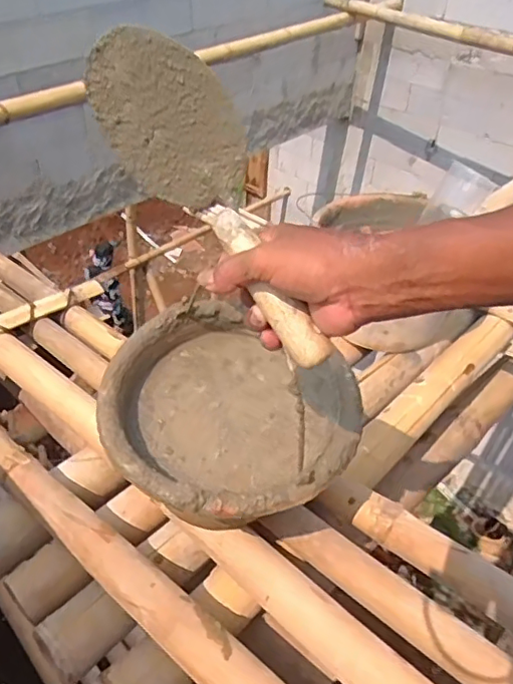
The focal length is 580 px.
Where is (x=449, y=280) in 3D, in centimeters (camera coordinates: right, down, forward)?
(11.7, -3.8, 35.8)

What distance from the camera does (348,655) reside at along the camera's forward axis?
562mm

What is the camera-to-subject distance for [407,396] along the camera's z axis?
3.084 ft

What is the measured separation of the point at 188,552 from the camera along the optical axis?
70.8 centimetres

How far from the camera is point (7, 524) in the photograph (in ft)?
2.251

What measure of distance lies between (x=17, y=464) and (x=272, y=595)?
1.155ft

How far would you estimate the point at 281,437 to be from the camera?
0.586 metres

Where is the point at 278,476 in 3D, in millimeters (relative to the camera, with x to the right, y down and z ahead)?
(21, 132, 569)

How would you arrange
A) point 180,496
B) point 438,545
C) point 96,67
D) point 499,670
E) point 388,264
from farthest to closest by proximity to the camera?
point 438,545 > point 499,670 > point 180,496 > point 96,67 > point 388,264

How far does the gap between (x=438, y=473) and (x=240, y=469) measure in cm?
59.5

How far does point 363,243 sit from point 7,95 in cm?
259.8

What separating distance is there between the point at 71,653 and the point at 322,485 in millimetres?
335

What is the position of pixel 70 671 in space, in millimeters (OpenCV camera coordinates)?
(-197, 350, 611)

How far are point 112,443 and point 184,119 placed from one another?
0.287 meters

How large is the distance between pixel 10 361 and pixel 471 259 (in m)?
0.737

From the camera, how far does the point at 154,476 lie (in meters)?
0.509

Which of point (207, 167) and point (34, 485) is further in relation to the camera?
point (34, 485)

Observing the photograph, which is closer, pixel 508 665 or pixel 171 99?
pixel 171 99

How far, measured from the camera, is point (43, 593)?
25.80 inches

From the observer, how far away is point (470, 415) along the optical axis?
1.128m

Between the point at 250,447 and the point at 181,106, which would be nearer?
the point at 181,106

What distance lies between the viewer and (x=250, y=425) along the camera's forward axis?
59.3 centimetres

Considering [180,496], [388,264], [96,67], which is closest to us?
[388,264]
